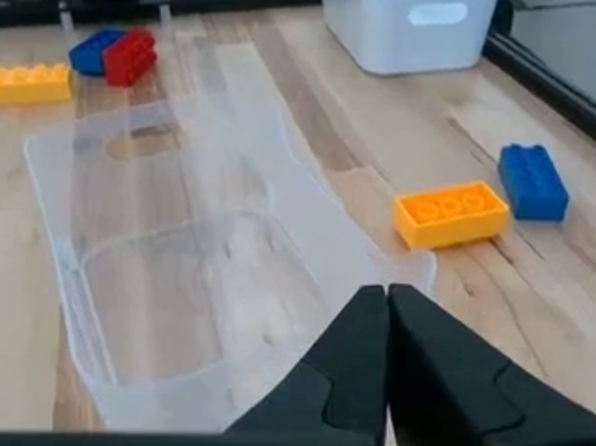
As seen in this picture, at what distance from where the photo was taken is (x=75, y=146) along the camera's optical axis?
0.47 metres

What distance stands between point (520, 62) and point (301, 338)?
397 mm

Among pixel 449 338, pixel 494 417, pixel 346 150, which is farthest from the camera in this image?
pixel 346 150

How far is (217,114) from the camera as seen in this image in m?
0.51

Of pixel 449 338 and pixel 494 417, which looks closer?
pixel 494 417

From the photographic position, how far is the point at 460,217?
359 millimetres

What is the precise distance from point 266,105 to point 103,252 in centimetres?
21.7

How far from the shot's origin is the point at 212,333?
314 mm

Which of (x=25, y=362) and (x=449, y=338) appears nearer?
(x=449, y=338)

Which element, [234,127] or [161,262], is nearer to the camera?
[161,262]

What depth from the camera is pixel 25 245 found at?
1.220 feet

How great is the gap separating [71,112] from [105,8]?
0.22 metres

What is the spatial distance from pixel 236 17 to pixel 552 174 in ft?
1.45

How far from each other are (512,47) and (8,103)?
1.566 feet

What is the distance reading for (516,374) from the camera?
0.228 feet

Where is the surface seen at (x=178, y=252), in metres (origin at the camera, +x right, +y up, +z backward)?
(-0.071, -0.018, -0.365)

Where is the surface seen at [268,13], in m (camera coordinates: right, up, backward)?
(-0.035, 0.250, -0.717)

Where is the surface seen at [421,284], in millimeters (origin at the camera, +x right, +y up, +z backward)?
(71, -35, -342)

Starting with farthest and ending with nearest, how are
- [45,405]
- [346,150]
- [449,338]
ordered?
[346,150], [45,405], [449,338]

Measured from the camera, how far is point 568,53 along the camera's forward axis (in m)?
2.96

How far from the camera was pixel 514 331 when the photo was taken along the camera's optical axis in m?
0.31

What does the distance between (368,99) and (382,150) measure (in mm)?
90

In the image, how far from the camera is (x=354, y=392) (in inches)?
2.60
